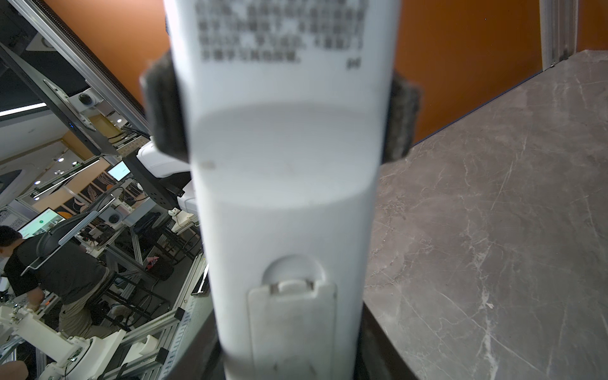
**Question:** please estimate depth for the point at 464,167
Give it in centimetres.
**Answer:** It's roughly 45.9 cm from the lens.

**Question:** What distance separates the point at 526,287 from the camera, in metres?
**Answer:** I'd estimate 0.277 m.

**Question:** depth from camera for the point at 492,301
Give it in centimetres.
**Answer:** Depth: 28.6 cm.

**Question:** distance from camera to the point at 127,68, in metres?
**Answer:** 0.559 m, roughly.

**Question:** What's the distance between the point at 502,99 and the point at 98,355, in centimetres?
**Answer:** 133.6 cm

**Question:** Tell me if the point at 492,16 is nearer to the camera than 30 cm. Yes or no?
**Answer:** no

